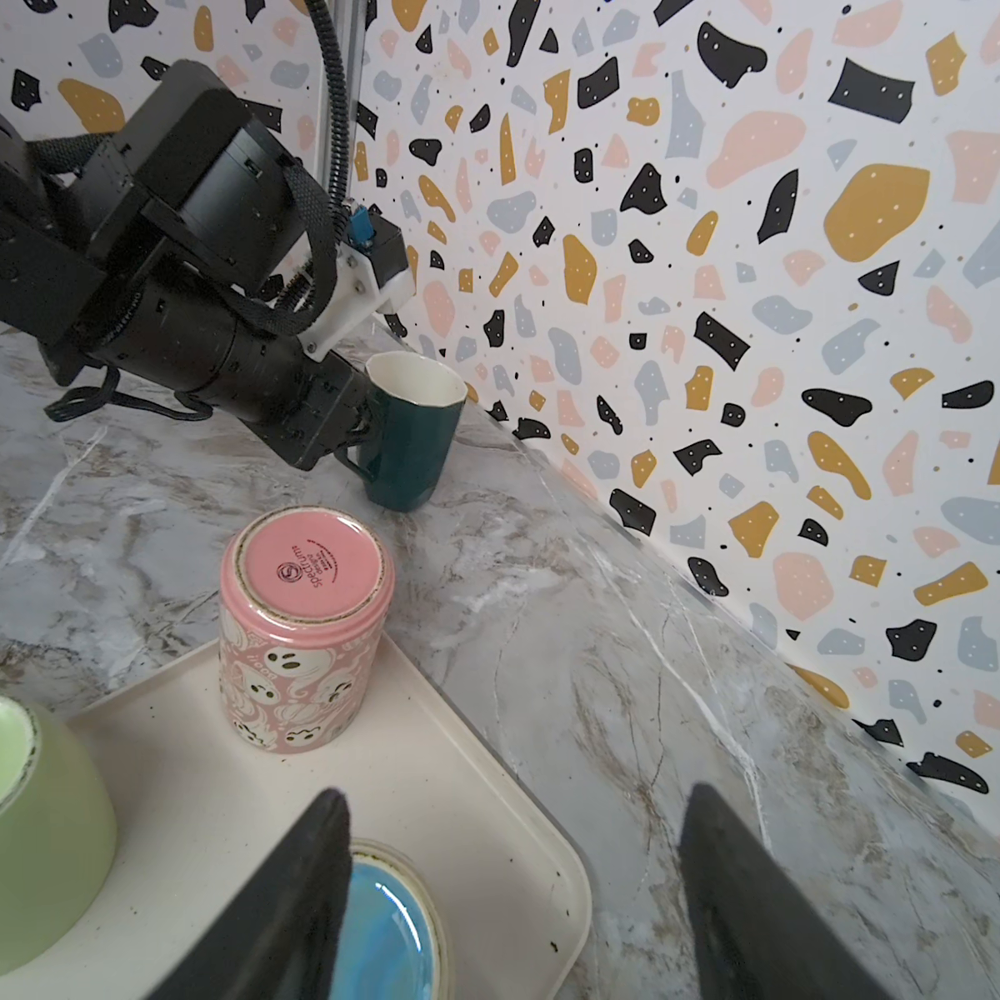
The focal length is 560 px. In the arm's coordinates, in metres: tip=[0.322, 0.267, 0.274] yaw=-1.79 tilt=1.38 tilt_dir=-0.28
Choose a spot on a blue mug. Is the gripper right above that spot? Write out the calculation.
Blue mug: at (387, 917)
Spot straight below the gripper: below the picture
Error right in the picture ≈ -0.004 m
Error up in the picture ≈ 0.027 m
Picture right, in the arm's axes = (cos(yaw), sin(yaw)) = (cos(-1.79), sin(-1.79)) = (-0.217, -0.976)
Picture up, in the arm's axes = (-sin(yaw), cos(yaw)) = (0.976, -0.217)
Move = error right · picture right + error up · picture up = -0.004 · (-0.217, -0.976) + 0.027 · (0.976, -0.217) = (0.027, -0.002) m
Target = tip + move = (0.322, 0.267) + (0.027, -0.002) = (0.349, 0.265) m
Length of the move = √(0.027² + (-0.002)²) = 0.027 m
Lined up (within 0.02 m)? 0.027 ≥ 0.02, so no
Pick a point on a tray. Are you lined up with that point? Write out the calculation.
Tray: at (492, 780)
Spot straight below the gripper: below the picture
Error right in the picture ≈ 0.062 m
Error up in the picture ≈ 0.134 m
Picture right, in the arm's axes = (cos(yaw), sin(yaw)) = (cos(-1.79), sin(-1.79)) = (-0.217, -0.976)
Picture up, in the arm's axes = (-sin(yaw), cos(yaw)) = (0.976, -0.217)
Move = error right · picture right + error up · picture up = 0.062 · (-0.217, -0.976) + 0.134 · (0.976, -0.217) = (0.117, -0.090) m
Target = tip + move = (0.322, 0.267) + (0.117, -0.090) = (0.439, 0.177) m
Length of the move = √(0.117² + (-0.090)²) = 0.148 m
Lined up (within 0.02 m)? 0.148 ≥ 0.02, so no
